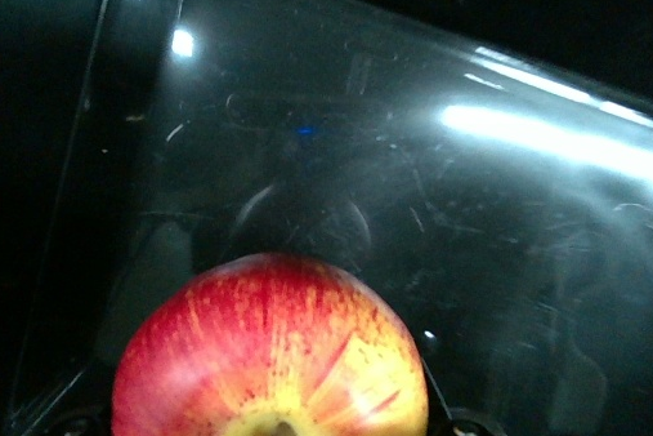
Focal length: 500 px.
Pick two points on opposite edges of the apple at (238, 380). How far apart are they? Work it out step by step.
Actual size ≈ 6.8 cm
Edge pixels: (115, 380), (425, 380)
Size in pixels = 425 − 115 = 310 px
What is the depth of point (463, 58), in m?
0.173
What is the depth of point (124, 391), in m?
0.105
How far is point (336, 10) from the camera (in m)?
0.171
